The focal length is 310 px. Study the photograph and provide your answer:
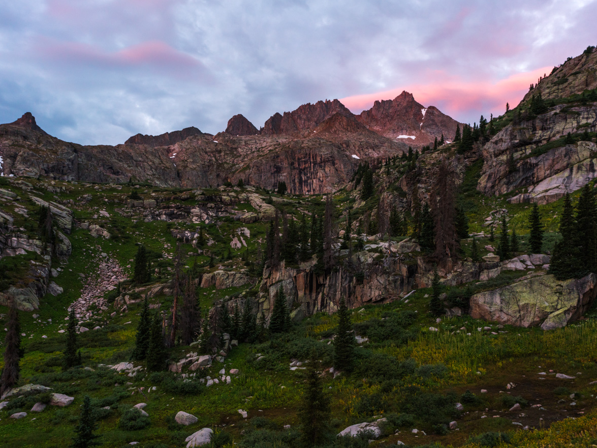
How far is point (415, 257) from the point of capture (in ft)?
136

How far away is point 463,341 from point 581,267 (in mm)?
11552

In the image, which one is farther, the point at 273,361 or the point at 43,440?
the point at 273,361

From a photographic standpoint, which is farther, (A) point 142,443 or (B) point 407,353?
(B) point 407,353

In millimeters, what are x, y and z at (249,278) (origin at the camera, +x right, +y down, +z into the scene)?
(-11074, 12250, 67449)

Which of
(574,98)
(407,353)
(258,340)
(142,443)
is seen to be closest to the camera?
(142,443)

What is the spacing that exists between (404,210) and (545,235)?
126 feet

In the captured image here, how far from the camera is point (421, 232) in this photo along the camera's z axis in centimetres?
4309

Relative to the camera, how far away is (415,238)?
4495 centimetres

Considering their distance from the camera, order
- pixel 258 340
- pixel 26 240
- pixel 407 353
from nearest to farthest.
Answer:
1. pixel 407 353
2. pixel 258 340
3. pixel 26 240

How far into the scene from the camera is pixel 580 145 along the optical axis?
62006 millimetres

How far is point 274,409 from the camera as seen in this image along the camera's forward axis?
21.7 meters

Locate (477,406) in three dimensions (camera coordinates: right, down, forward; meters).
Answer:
(9.89, 10.21, 17.59)

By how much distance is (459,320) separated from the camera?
29.6 m

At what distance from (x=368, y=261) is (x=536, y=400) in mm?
27209

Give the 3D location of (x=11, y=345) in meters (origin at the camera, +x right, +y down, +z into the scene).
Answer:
(-24.20, 10.25, 24.73)

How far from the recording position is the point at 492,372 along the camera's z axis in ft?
71.1

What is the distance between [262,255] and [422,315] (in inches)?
1897

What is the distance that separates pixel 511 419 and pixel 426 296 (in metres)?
21.0

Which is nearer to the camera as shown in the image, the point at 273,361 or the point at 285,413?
the point at 285,413

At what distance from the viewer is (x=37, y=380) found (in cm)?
2713

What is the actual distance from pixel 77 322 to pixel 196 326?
27830 millimetres

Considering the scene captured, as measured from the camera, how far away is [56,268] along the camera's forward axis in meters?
62.8
